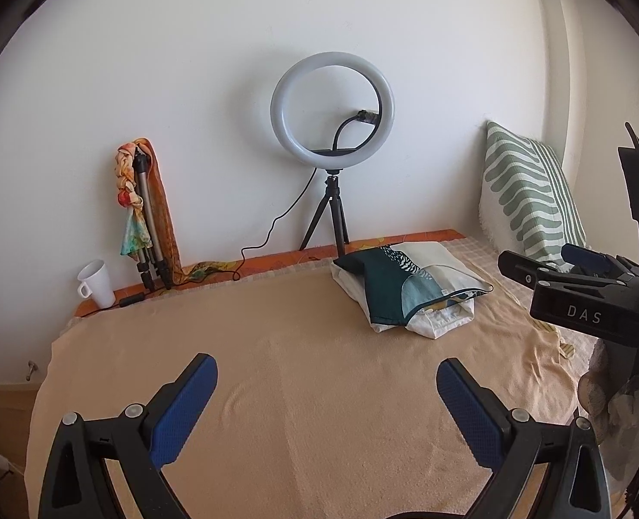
<question>What's the spatial distance between the spot at (376, 251) and the spot at (411, 85)?
A. 2.22 m B. 0.77 m C. 0.45 m D. 1.30 m</question>
<answer>C. 0.45 m</answer>
<question>Measure the straight-line distance from the spot at (171, 480) to the spot at (508, 379).
A. 0.48 m B. 0.68 m</question>
<answer>A. 0.48 m</answer>
<question>Quick one: the spot at (321, 475) nearer the lens than the spot at (508, 379)?
A. Yes B. No</question>
<answer>A. Yes</answer>
<question>In this picture, how far from the camera is the spot at (144, 255)?
A. 0.22 m B. 0.10 m C. 0.48 m</question>
<answer>C. 0.48 m</answer>
